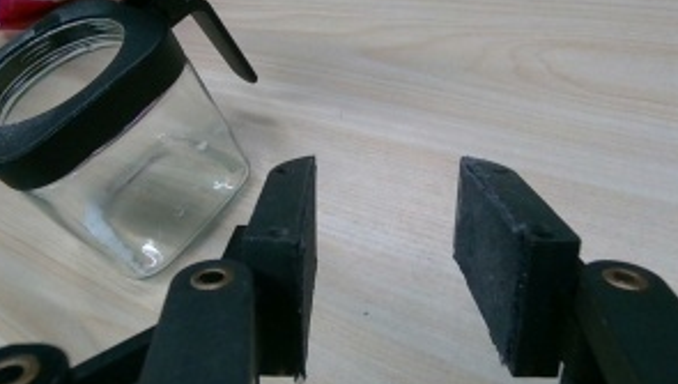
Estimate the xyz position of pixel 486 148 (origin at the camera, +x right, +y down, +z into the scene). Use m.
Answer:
(0.061, -0.018, 0.206)

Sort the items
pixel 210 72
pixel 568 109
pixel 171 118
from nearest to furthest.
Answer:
pixel 171 118 → pixel 568 109 → pixel 210 72

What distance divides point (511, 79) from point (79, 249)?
21.2 centimetres

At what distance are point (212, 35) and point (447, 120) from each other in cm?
11.0

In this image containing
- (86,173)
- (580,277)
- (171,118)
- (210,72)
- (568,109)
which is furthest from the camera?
(210,72)

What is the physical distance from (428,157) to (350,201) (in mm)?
38

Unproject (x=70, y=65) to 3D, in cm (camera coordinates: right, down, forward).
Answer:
(-10.8, -5.1, 19.8)

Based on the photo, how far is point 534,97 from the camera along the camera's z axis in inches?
8.47

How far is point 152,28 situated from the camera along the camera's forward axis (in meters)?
0.167

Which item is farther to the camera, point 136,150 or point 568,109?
point 568,109

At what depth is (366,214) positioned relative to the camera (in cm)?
20.1

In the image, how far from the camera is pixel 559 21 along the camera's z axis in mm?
241

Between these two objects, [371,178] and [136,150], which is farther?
[371,178]

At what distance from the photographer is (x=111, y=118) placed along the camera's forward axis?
15.6 cm

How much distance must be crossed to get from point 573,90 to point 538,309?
166 mm

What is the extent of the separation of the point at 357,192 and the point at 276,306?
135mm

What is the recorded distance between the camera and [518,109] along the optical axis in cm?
21.3

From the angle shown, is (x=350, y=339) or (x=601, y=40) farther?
(x=601, y=40)

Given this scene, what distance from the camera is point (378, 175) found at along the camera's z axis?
0.211m

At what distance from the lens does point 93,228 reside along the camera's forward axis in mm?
176

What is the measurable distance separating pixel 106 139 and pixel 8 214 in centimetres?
13.9

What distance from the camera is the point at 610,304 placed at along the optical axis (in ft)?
0.212

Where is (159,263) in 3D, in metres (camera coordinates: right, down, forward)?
(-0.072, 0.029, 0.204)
